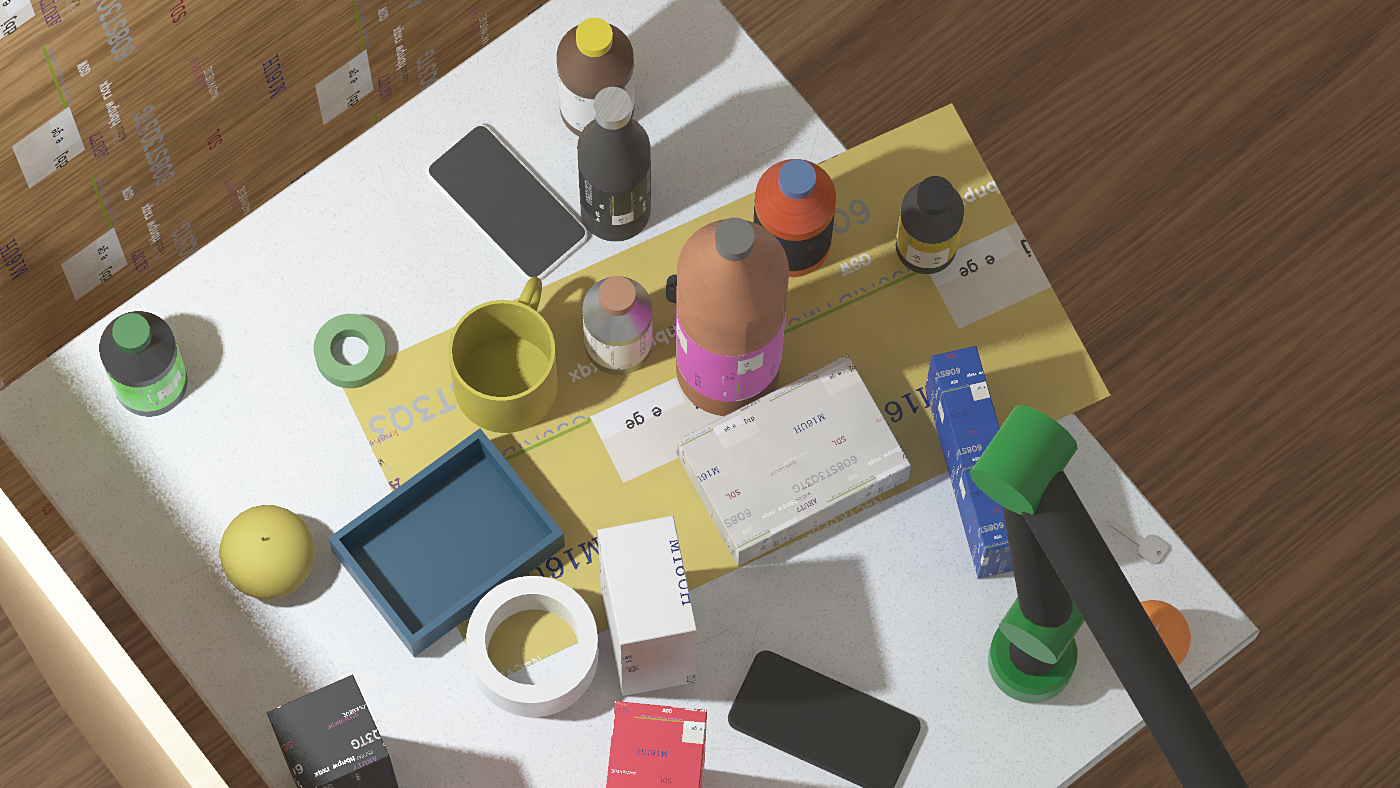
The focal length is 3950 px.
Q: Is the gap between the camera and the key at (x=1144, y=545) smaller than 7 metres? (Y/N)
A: Y
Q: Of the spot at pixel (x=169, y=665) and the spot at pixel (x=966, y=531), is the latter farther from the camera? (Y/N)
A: N
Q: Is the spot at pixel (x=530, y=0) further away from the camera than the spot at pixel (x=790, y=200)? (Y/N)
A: Y
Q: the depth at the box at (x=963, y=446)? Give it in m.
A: About 3.21 metres
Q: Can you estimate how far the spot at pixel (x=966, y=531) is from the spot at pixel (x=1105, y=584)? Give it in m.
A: About 0.45 metres
